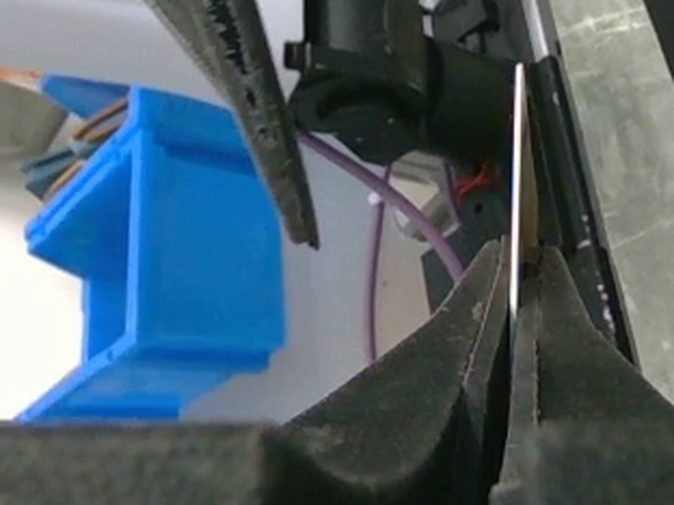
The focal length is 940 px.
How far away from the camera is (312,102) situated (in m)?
0.44

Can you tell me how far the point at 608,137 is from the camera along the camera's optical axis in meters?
0.47

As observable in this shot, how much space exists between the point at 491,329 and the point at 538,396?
20mm

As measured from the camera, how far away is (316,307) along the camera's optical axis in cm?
66.9

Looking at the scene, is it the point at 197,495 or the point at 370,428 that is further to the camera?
the point at 370,428

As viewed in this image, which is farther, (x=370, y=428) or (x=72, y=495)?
(x=370, y=428)

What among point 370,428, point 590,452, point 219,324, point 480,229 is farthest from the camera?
point 219,324

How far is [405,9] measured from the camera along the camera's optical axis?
1.477ft

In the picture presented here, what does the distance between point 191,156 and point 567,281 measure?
1.970 feet

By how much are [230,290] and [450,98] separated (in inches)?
10.29

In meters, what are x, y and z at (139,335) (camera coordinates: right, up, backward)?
(-0.117, -0.049, -0.631)

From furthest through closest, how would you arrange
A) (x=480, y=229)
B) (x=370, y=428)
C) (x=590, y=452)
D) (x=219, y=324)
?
(x=219, y=324) → (x=480, y=229) → (x=370, y=428) → (x=590, y=452)

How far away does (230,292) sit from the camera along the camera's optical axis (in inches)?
26.92

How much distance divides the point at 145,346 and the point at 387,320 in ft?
0.50

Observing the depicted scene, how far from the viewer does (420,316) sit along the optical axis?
568mm

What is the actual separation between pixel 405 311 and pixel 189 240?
0.573 feet

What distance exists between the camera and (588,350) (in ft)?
0.31

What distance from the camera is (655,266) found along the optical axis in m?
0.43

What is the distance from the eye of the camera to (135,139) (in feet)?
2.22

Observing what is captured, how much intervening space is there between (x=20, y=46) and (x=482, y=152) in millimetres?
229

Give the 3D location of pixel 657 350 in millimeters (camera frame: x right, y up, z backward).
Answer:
(148, -47, -423)

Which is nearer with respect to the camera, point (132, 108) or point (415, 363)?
point (415, 363)

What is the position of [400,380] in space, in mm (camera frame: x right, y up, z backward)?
(6, -12, -92)
